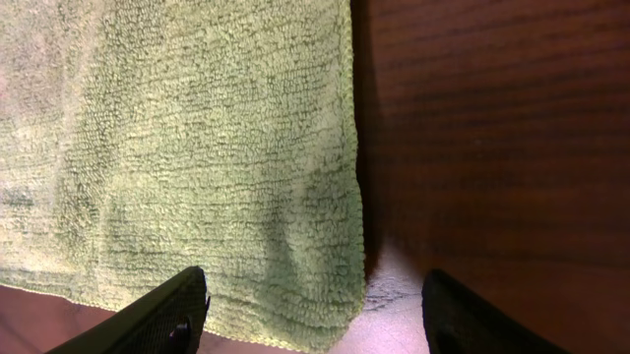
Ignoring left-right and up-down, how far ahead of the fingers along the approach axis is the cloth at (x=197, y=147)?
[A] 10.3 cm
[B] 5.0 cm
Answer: B
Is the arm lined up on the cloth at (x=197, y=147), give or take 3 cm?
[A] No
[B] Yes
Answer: A
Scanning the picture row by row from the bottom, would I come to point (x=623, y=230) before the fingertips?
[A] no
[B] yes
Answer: A
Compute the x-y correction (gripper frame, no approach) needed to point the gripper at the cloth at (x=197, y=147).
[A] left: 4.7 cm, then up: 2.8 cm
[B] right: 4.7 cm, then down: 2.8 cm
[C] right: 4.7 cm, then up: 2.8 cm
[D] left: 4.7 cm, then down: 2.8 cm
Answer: A
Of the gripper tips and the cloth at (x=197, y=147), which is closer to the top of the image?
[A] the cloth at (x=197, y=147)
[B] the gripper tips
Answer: A
